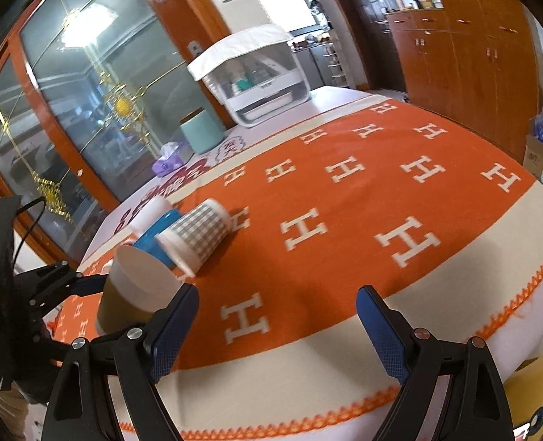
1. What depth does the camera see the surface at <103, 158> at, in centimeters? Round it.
around 75 centimeters
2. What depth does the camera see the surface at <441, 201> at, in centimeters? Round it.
around 19 centimeters
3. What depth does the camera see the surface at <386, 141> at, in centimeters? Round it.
around 31 centimeters
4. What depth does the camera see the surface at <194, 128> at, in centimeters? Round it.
around 63 centimeters
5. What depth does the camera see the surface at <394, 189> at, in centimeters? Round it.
around 23 centimeters
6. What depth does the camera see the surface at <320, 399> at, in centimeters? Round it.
around 12 centimeters
